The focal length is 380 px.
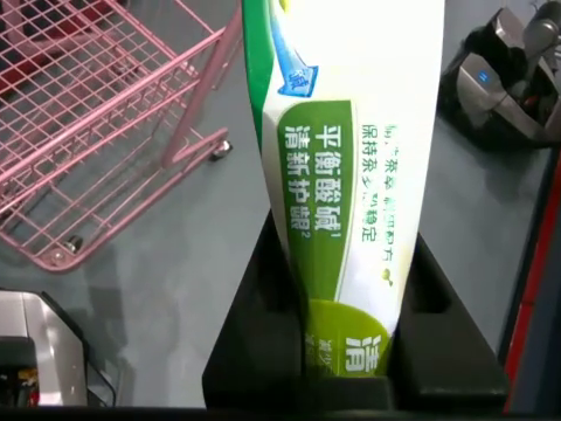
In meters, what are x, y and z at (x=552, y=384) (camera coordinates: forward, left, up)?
(1.454, -1.083, -0.692)

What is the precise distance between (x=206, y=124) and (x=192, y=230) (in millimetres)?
359

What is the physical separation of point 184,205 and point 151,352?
1.448ft

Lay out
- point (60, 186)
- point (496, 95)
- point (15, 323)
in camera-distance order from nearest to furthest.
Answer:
1. point (15, 323)
2. point (60, 186)
3. point (496, 95)

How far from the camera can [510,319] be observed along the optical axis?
152.4cm

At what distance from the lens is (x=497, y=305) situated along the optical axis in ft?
5.161

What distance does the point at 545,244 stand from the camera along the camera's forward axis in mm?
1594

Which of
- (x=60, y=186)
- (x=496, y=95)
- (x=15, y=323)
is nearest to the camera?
(x=15, y=323)

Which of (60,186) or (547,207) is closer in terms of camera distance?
(60,186)

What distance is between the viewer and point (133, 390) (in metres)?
1.073

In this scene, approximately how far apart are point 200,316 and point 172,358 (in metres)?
0.138

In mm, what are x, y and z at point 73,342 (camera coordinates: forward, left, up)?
(839, 446, -284)

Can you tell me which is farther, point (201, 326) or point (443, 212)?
point (443, 212)

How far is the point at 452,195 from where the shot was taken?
5.216 feet

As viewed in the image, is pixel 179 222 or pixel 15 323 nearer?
pixel 15 323

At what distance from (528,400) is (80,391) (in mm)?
1544

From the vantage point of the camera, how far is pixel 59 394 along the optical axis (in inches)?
31.17

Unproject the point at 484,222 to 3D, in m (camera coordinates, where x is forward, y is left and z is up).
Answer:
(1.625, -0.892, -0.056)

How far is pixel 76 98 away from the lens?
3.761ft

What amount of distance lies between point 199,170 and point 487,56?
1.365m

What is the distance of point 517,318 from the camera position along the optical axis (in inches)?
58.52

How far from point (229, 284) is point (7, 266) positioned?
59.1cm

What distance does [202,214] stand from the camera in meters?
1.232
